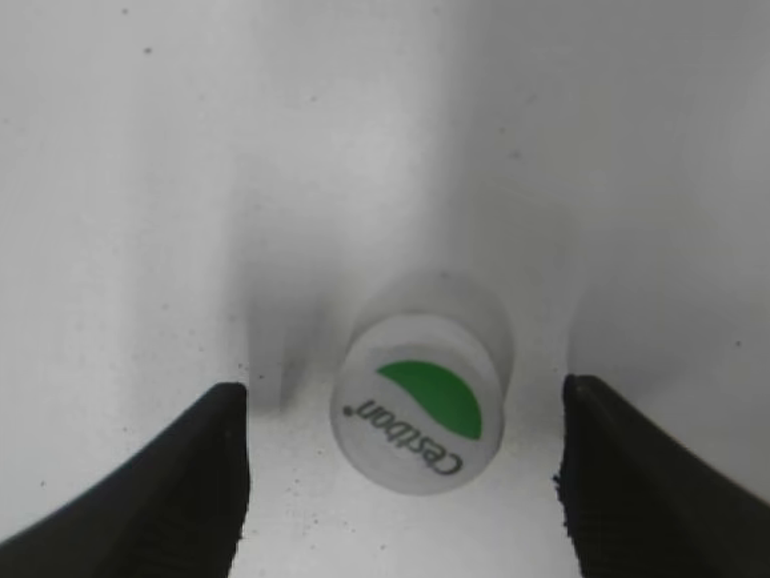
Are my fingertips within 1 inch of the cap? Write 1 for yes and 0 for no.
1
